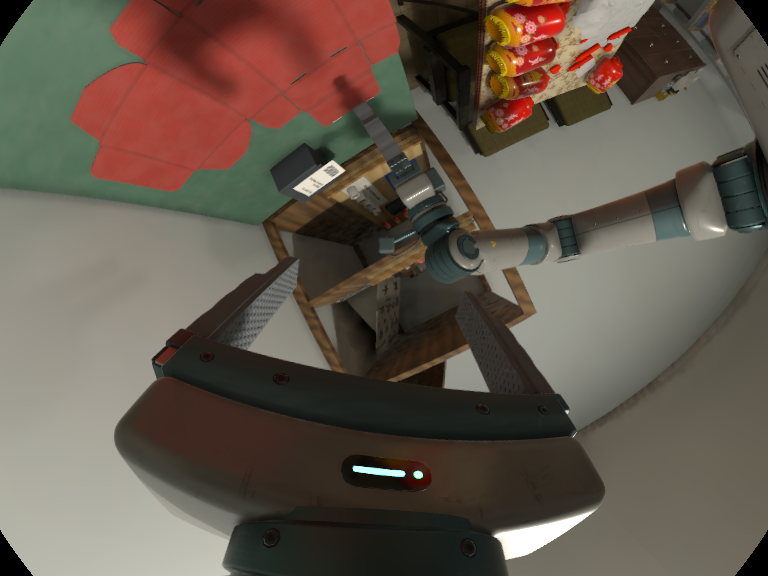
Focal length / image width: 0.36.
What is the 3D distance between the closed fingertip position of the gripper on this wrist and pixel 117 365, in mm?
409

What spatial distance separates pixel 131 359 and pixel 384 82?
2.273 ft

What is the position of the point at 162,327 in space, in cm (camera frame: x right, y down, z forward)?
(-38.6, 6.9, 36.4)

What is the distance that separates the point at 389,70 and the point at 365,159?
0.335m

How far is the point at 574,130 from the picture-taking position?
1.270 meters

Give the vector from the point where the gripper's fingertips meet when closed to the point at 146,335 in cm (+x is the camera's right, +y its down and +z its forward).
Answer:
(-38.9, 7.8, 11.9)

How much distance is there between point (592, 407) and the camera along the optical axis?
52.94 inches

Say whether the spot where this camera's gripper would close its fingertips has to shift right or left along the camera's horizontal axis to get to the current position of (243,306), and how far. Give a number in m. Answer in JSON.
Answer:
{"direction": "left", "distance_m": 0.064}

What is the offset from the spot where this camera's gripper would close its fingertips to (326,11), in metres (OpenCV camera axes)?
(-0.080, -0.402, 0.037)

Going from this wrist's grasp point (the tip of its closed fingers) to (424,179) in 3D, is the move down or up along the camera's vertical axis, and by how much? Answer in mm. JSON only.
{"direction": "up", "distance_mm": 147}

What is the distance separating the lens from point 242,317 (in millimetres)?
114

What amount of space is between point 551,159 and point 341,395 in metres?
1.837

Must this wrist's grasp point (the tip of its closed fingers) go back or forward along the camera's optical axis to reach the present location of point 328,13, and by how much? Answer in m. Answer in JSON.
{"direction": "forward", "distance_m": 0.042}

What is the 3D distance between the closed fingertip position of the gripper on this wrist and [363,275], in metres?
0.551

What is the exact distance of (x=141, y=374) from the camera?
28.9 centimetres

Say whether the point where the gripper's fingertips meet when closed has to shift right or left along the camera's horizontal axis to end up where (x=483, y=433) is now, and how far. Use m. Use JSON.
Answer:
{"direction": "right", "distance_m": 0.030}

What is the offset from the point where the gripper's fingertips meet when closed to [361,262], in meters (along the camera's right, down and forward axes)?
(-0.133, -0.155, 1.434)

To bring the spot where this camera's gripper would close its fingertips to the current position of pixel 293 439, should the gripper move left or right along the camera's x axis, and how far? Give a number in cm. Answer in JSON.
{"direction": "left", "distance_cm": 1.6}

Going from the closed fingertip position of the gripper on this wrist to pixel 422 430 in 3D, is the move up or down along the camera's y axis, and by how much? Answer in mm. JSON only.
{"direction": "down", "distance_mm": 35}

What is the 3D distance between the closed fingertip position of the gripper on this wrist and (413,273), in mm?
1031
